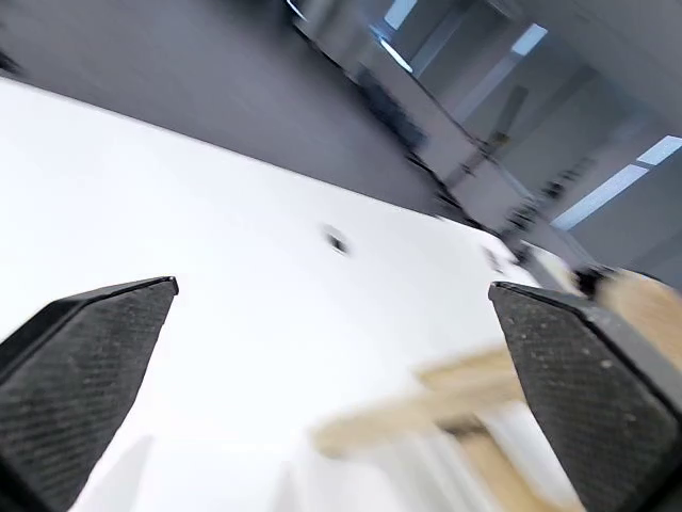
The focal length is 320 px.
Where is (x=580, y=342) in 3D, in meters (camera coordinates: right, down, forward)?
(0.046, 0.013, 0.062)

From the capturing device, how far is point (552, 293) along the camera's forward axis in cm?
7.6

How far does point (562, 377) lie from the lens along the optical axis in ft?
0.22

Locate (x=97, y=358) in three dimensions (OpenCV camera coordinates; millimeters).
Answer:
(-51, 18, 68)

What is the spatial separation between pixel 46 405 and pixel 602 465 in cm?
9.5

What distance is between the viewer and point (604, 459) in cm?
5.5

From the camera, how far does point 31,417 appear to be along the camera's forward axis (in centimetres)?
5.0

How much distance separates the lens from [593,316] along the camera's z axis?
0.206ft

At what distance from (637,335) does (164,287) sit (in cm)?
11.2

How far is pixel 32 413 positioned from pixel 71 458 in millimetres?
15

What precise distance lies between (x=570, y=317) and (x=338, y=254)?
1.290ft

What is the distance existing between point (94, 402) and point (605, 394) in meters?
0.10

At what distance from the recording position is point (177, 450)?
193mm

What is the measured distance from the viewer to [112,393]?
0.07 m

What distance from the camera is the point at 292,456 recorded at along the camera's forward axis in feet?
0.76

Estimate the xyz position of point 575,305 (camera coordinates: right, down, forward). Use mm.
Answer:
(49, 7, 67)

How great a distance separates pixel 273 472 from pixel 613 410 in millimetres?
217

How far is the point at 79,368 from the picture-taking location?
62 millimetres
